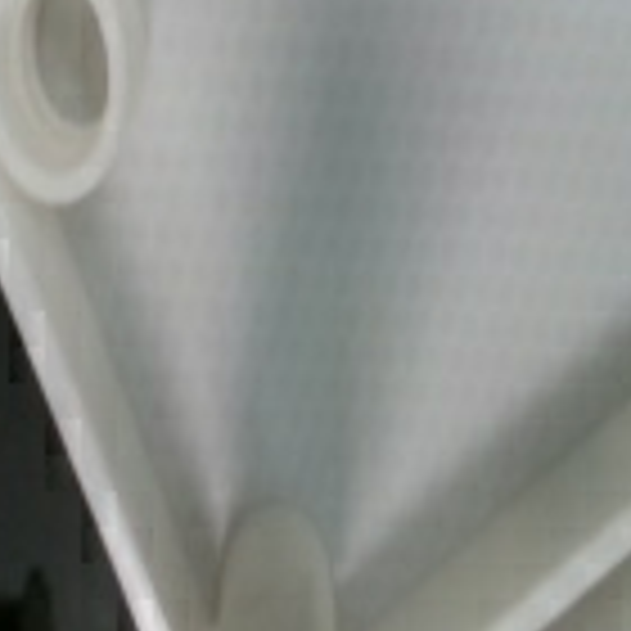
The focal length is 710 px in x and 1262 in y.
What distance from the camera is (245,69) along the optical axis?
0.570ft

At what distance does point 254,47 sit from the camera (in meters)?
0.173

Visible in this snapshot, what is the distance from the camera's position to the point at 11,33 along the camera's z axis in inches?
6.05

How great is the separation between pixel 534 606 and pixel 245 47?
105 mm

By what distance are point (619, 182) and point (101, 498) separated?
0.136 m

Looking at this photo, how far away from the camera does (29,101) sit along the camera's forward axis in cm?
16.1

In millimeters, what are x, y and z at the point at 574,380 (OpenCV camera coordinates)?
(69, 10, 193)

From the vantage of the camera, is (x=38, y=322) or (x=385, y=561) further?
(x=385, y=561)

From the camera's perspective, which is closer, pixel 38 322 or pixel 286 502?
pixel 38 322

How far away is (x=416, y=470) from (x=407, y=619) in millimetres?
22

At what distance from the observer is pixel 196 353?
0.187 meters

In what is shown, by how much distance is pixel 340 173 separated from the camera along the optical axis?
7.07 inches

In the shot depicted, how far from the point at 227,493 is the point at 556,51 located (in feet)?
0.351

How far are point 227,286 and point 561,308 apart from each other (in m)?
0.088

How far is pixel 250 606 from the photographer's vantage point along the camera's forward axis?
165 mm

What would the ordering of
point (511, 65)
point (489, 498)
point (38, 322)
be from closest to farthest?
point (38, 322) < point (511, 65) < point (489, 498)

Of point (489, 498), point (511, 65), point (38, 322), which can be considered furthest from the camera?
point (489, 498)

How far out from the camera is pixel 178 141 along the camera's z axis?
0.176 meters

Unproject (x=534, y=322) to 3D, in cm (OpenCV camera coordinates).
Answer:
(5.8, 0.1, 19.0)

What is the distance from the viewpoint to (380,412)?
192mm

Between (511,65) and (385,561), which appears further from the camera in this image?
(385,561)

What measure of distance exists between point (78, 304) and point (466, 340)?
0.327ft

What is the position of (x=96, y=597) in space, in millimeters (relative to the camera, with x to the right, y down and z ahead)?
(-65, 47, 213)
